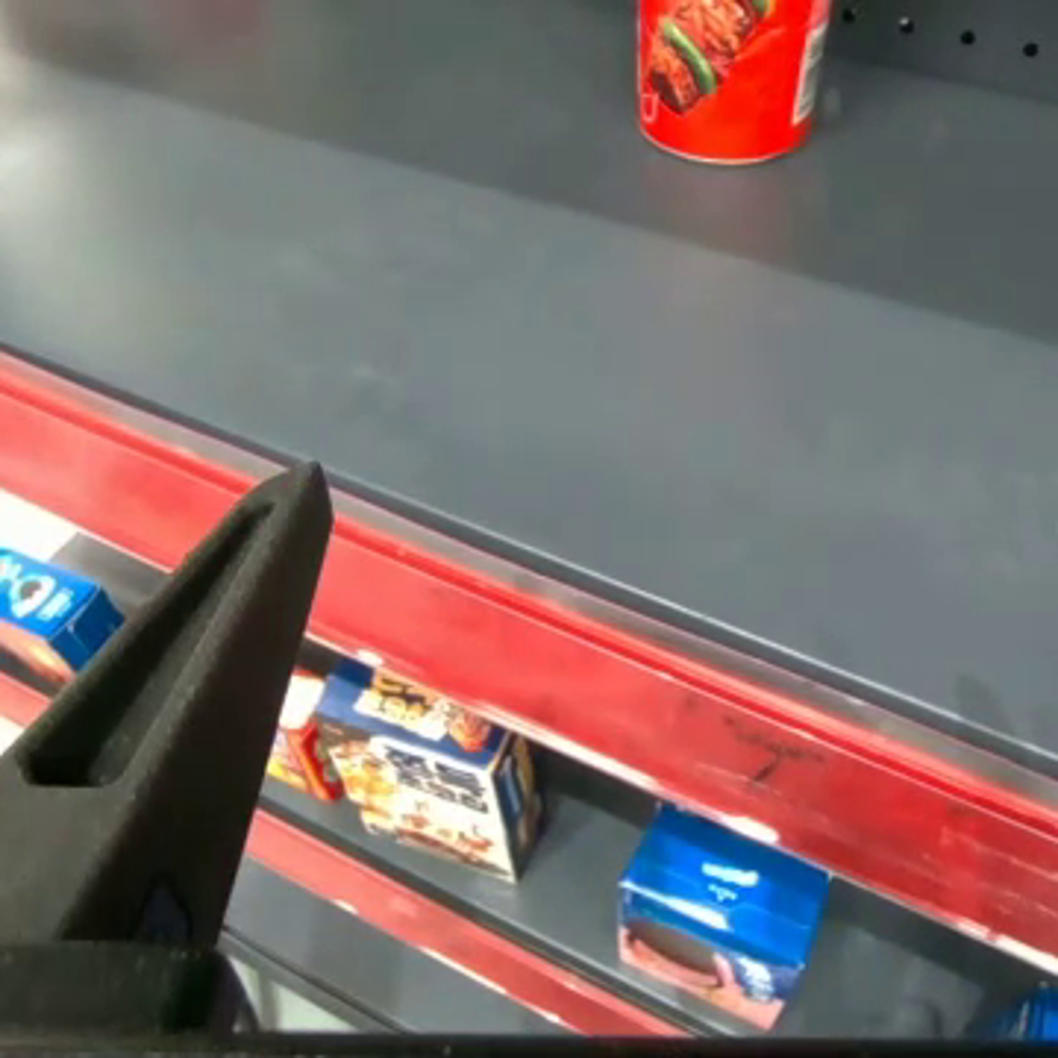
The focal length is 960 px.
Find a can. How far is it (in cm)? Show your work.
Pixel: (730, 63)
Endpoints: (639, 82), (815, 82)
Span in the image = 815 - 639 = 176 px
Real span ≈ 6.7 cm
Depth = focal length * real span / span in the image = 960 * 6.7 / 176 = 36.5 cm
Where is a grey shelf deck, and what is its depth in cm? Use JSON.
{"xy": [753, 386], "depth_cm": 30.7}
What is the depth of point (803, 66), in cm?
35.7
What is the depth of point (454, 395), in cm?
29.9
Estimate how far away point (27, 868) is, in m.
0.068
